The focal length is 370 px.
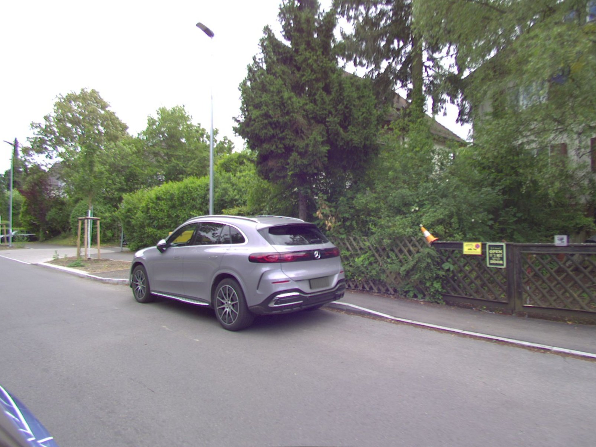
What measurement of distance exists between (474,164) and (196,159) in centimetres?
2682

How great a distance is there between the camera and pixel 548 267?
18.3 ft

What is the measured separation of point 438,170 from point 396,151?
1152 mm

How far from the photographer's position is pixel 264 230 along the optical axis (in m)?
5.26

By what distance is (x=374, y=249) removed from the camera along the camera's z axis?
7545mm

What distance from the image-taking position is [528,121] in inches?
264

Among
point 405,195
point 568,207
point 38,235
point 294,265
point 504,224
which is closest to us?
point 294,265

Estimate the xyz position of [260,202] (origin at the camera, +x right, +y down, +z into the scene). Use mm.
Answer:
(-1297, -722, 12945)

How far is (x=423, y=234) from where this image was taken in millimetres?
6949

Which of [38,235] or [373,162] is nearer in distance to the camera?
[373,162]

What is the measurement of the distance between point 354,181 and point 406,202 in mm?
2475

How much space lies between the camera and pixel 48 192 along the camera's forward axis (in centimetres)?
3853

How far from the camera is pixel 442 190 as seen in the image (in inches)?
319

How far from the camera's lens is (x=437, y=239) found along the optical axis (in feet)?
22.2

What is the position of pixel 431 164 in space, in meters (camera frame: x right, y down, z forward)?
(3.20, -1.37, 8.78)

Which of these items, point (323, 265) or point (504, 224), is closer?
point (323, 265)

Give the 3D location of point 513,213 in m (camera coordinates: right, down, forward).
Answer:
(5.40, -0.24, 9.16)

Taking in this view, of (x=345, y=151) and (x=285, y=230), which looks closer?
(x=285, y=230)

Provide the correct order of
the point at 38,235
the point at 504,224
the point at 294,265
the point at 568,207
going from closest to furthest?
the point at 294,265
the point at 504,224
the point at 568,207
the point at 38,235

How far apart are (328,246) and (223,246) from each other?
1.54 meters

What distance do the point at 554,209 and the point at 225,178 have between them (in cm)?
1276

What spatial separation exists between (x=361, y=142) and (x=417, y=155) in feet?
4.08

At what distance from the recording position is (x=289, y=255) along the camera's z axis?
5.01m
